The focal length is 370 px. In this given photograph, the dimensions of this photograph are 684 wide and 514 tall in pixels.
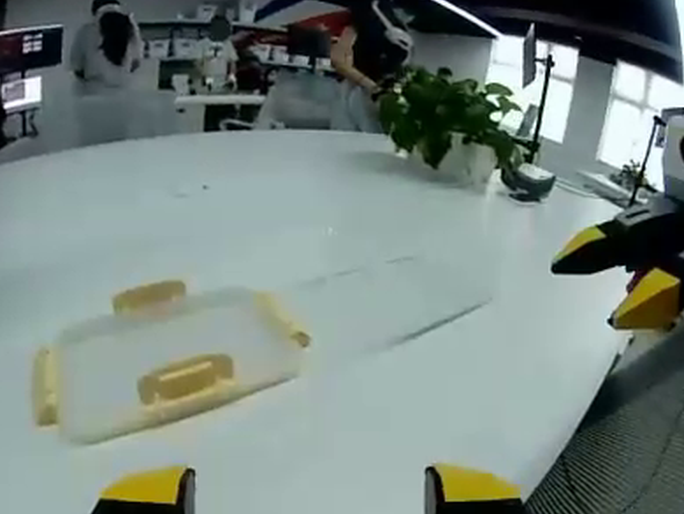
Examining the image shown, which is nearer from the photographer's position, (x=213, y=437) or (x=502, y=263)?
(x=213, y=437)

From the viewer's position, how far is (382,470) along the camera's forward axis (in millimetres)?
186

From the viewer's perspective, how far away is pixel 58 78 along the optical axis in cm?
253.1

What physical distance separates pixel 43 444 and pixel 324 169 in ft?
2.37

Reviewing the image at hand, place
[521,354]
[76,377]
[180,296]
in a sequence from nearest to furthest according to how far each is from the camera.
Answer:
[76,377] → [180,296] → [521,354]

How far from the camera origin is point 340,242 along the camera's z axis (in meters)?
0.46

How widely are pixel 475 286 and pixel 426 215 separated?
222 mm

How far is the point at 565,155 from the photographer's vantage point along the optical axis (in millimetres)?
4838

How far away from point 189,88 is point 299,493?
17.437 ft

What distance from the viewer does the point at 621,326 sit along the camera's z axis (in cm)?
15.6

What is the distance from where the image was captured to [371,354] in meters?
0.28

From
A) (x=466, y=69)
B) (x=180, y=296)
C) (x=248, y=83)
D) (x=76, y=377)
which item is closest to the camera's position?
(x=76, y=377)

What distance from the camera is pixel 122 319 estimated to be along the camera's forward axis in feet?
0.86

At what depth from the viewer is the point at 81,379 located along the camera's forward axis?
0.20m

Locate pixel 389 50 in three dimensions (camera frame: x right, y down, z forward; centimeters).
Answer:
(22.5, -96.8, 154.4)

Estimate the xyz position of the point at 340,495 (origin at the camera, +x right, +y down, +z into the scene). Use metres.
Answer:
(0.000, 0.124, 0.168)

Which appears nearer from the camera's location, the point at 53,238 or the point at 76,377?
the point at 76,377

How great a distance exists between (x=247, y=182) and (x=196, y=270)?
0.33 m

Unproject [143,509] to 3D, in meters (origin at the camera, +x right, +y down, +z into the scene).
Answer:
(-0.049, 0.061, 0.067)

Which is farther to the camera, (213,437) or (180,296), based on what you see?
(180,296)

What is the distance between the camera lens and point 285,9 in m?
4.96

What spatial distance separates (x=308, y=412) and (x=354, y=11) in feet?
5.89

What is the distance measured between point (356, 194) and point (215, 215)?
26.2 centimetres
